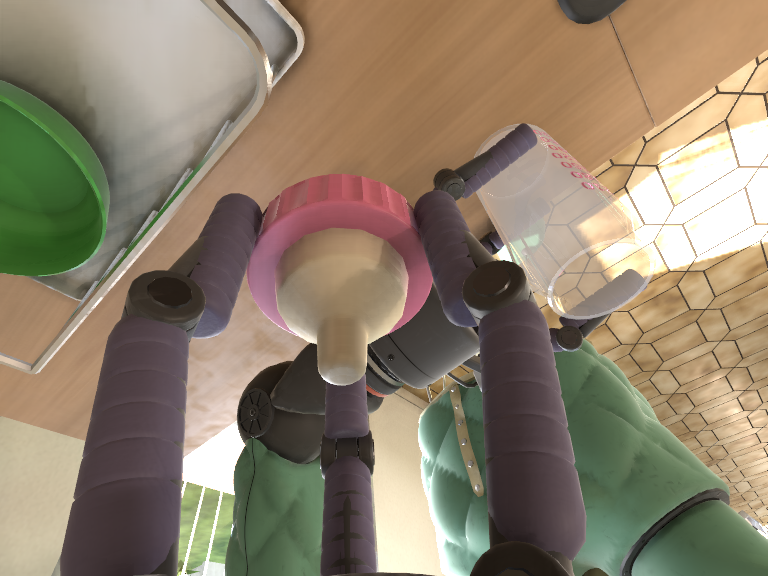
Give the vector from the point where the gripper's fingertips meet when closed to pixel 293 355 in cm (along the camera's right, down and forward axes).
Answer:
(-7.9, 7.3, 27.8)

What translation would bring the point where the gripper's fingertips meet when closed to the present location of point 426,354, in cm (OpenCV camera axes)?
(3.9, 4.4, 10.8)

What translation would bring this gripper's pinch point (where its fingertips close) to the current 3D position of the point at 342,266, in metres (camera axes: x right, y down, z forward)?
(0.003, -0.001, -0.023)

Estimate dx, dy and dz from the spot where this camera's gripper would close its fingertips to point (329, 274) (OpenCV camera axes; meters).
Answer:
(-0.001, 0.001, -0.024)

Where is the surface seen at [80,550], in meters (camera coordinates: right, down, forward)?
(-0.038, 0.033, 0.050)

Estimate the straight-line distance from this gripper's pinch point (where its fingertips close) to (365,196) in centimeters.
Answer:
2.9

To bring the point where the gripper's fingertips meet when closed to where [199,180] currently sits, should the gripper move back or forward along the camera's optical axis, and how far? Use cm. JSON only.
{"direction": "forward", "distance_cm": 5.8}

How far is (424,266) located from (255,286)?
5.3 centimetres

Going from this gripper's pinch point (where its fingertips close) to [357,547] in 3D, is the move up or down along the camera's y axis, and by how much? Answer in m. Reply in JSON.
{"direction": "down", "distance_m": 0.068}

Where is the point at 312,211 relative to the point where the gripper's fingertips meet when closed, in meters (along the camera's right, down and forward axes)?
(-0.006, -0.016, -0.021)

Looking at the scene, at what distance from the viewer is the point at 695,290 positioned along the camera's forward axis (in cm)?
171.9

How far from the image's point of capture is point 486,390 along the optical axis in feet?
0.239

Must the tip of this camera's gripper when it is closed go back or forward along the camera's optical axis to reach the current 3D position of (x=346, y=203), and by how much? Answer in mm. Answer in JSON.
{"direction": "back", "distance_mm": 22}

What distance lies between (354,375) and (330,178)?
0.056 metres

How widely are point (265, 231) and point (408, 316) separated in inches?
2.18

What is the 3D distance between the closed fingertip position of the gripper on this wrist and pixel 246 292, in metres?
0.243

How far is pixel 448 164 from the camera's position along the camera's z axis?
0.937 feet

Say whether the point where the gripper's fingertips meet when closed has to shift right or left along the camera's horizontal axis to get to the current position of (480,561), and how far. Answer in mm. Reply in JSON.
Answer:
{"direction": "right", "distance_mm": 27}

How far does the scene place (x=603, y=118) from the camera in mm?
273

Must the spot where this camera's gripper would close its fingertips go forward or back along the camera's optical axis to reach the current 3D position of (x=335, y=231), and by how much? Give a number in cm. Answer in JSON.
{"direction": "back", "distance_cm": 1.8}
